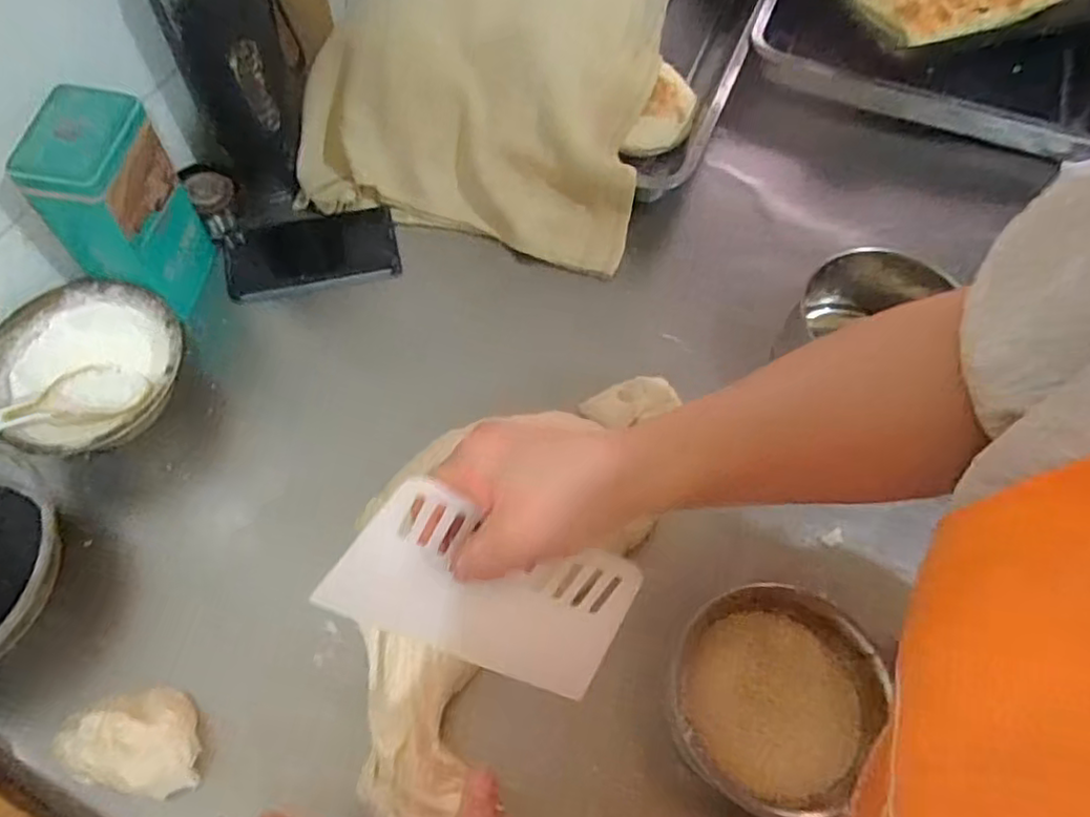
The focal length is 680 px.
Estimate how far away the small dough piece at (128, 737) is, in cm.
47.6
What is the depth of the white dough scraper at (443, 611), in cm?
38.6
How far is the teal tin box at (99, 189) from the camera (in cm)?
58.8
